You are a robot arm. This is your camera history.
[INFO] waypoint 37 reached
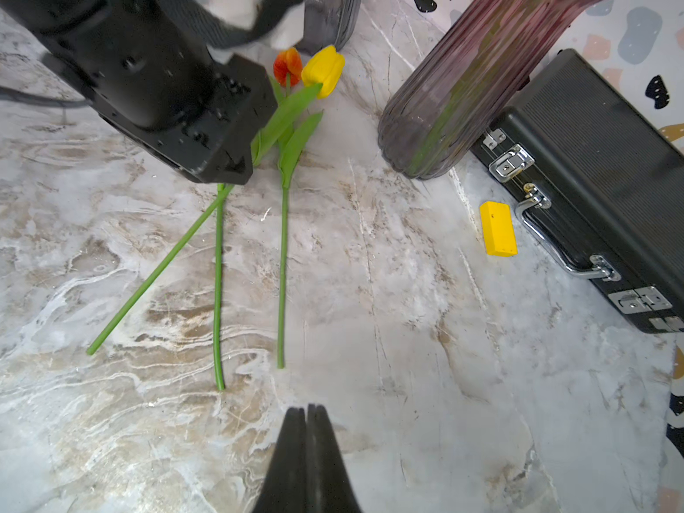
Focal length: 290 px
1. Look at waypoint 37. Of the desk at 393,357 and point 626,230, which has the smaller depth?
desk at 393,357
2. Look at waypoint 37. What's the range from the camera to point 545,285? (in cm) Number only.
38.1
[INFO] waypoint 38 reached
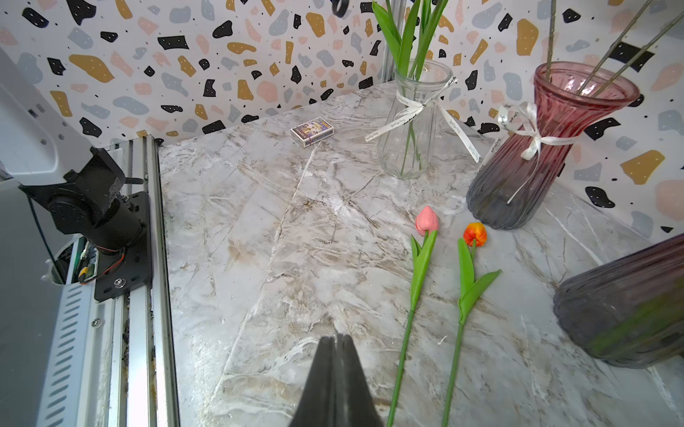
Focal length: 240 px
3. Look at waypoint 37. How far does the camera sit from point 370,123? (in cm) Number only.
36.5
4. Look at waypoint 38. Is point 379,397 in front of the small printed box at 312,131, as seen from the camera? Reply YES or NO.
YES
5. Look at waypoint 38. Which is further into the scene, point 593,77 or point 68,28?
point 68,28
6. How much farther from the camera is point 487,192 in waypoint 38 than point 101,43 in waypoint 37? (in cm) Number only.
28.6
